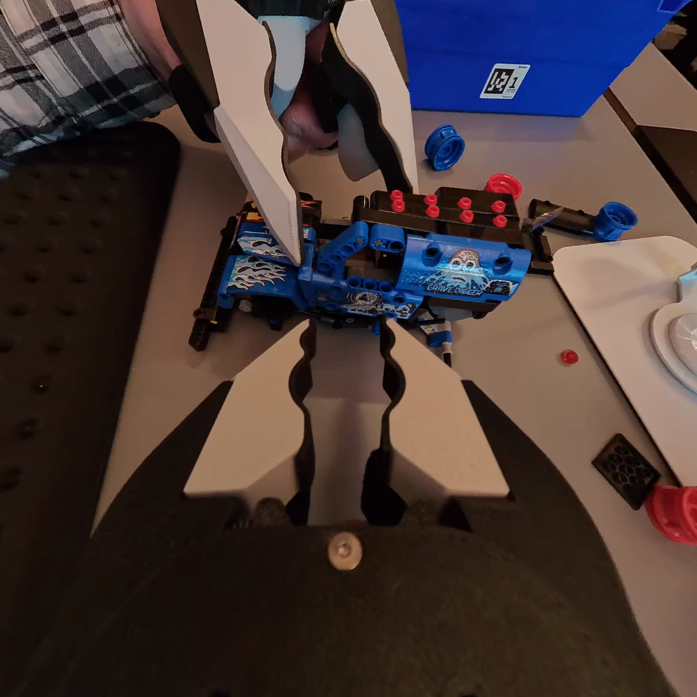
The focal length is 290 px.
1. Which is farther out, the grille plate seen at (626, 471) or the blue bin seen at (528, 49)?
the blue bin
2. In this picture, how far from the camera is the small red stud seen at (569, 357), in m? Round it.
approx. 0.21 metres
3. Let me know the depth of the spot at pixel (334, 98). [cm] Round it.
approx. 16 centimetres
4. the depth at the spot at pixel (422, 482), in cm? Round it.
approx. 7 centimetres
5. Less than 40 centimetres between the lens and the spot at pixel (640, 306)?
yes
